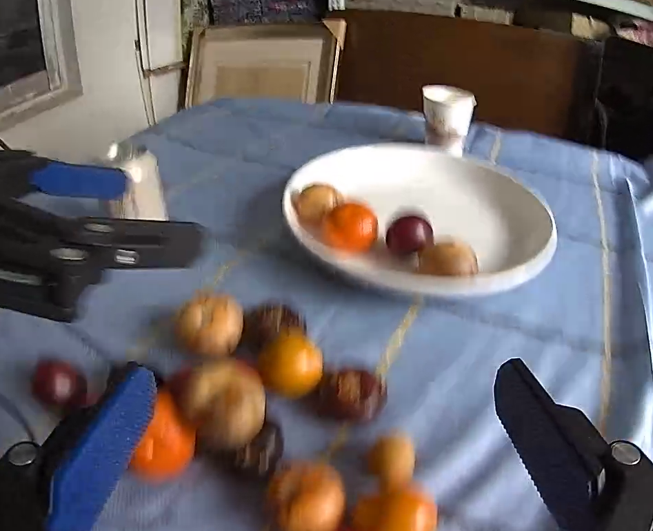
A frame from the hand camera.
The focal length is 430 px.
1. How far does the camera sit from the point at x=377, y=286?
around 31.4 cm
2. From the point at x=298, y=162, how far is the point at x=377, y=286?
around 28.1 cm
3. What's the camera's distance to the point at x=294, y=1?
around 140.4 cm
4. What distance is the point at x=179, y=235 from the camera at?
around 15.7 cm
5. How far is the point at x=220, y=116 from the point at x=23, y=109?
around 96.1 cm
